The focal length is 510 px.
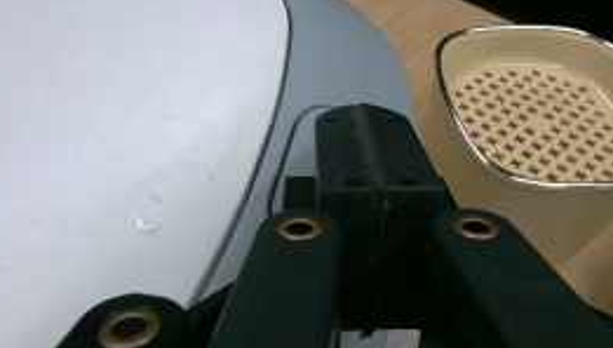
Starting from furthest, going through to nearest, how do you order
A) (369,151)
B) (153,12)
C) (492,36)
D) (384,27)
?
1. (384,27)
2. (492,36)
3. (153,12)
4. (369,151)

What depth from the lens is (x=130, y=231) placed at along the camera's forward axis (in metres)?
0.10

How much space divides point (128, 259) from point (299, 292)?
50 millimetres

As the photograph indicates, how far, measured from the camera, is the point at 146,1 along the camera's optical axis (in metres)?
0.15

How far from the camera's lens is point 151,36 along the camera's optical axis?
0.459 ft

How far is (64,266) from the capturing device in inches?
3.91

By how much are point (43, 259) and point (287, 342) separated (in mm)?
65

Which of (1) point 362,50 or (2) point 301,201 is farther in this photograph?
(1) point 362,50

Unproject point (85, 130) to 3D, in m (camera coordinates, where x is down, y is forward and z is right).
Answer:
(-0.010, 0.119, -0.051)

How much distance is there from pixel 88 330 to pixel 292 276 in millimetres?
25

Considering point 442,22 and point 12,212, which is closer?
point 12,212

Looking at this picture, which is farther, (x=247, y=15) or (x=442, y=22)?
(x=442, y=22)

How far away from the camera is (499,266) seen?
6.8cm

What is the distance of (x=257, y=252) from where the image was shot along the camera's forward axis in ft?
0.24

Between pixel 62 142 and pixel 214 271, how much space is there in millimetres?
49

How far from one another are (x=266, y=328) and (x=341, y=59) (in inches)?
3.88

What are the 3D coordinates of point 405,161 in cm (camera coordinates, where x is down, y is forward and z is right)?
(-0.2, 9.2, 1.8)

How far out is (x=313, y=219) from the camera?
0.08m

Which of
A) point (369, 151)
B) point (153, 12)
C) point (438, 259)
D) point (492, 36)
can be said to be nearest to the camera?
point (438, 259)

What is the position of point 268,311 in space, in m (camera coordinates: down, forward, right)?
(0.016, 0.062, -0.004)

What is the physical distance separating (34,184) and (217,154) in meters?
0.04

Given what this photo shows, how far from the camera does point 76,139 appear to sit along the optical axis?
0.12 m

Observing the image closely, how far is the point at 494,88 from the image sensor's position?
0.36 meters
